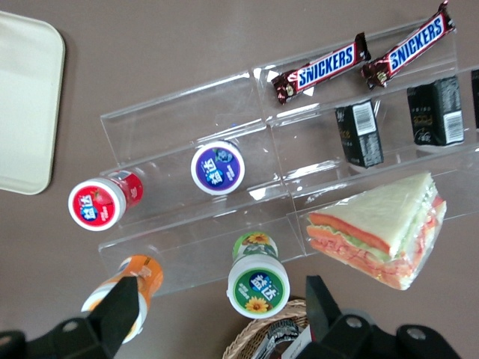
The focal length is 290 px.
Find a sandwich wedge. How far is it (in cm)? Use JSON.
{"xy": [382, 231], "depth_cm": 23.5}
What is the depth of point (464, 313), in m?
0.506
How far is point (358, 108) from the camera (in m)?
0.312
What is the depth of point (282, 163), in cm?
46.4
